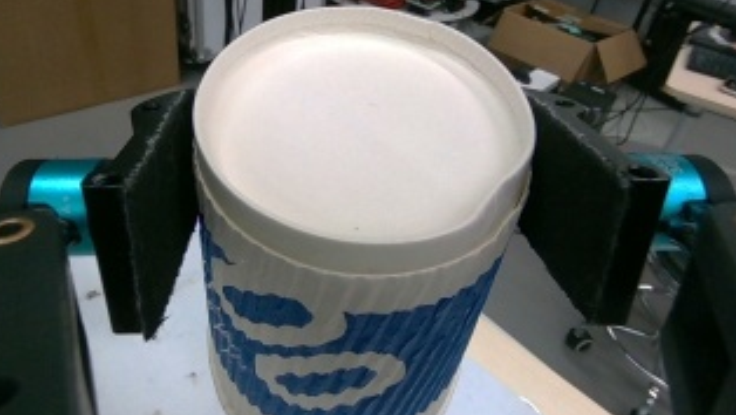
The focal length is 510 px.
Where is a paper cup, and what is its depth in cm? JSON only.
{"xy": [364, 172], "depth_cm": 8.6}
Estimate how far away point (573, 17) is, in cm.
267.7
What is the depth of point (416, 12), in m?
2.924
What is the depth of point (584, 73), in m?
2.369
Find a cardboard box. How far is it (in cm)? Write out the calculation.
Location: (528, 41)
Endpoints: (499, 19), (638, 67)
Apparent size = sqrt((638 - 499)^2 + (67 - 19)^2) = 147 px
True size: about 70.1 cm
Distance from the camera = focal length * true size / apparent size = 510 * 70.1 / 147 = 243.2 cm
